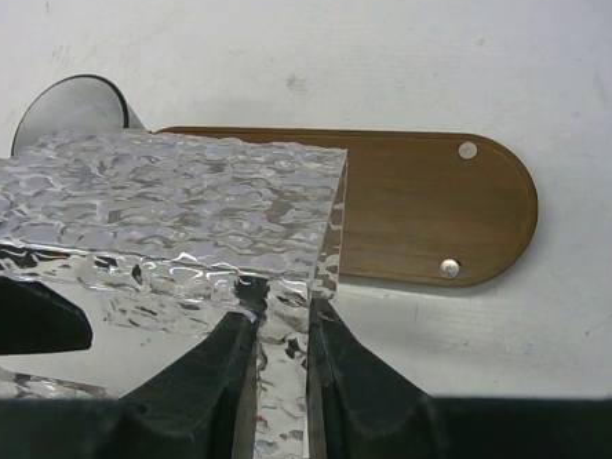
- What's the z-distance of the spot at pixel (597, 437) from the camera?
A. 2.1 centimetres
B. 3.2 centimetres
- B.
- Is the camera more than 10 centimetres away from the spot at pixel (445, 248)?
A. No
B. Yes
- B.
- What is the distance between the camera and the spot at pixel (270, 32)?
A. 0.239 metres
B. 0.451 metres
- B.
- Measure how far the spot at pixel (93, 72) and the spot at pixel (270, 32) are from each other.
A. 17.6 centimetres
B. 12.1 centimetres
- A.
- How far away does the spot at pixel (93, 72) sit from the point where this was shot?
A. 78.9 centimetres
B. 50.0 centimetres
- B.
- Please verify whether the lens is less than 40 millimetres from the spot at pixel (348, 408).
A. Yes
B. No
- B.
